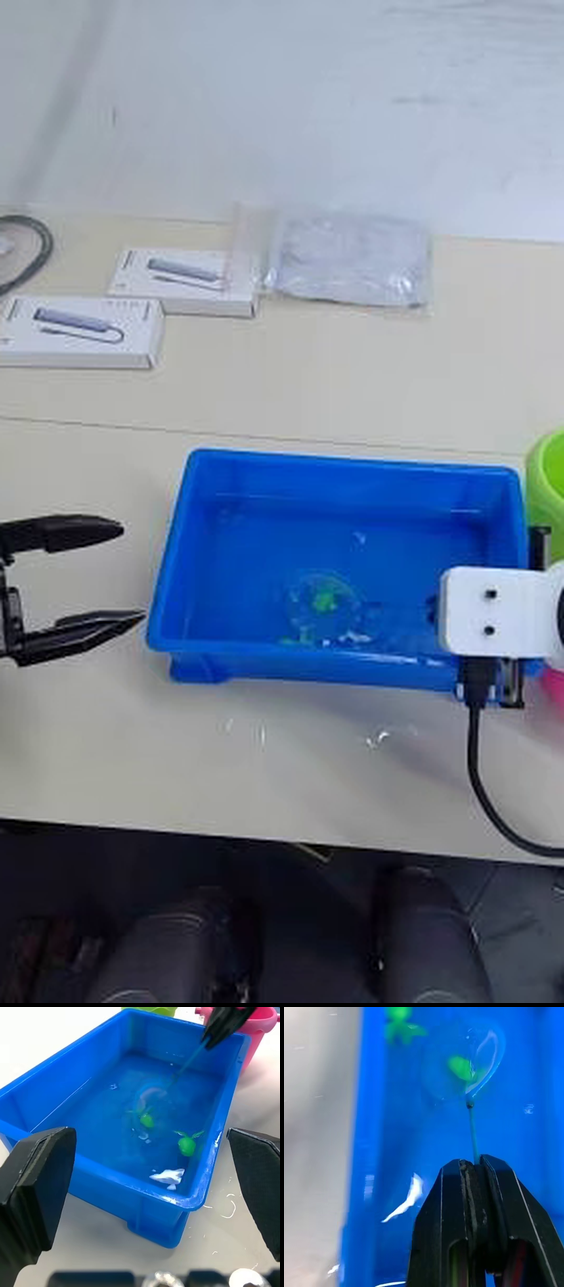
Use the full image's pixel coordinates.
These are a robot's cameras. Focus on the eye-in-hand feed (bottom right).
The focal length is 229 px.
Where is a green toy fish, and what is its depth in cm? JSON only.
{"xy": [459, 1067], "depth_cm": 15.8}
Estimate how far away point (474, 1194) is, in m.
0.066
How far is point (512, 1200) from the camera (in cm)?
6.2
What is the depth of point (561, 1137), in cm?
19.3
